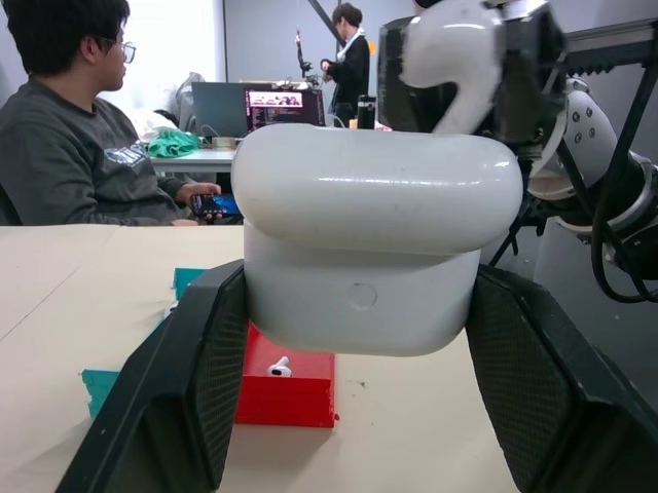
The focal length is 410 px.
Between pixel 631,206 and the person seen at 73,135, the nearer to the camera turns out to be pixel 631,206.
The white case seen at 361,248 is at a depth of 78mm.
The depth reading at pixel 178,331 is 68mm.
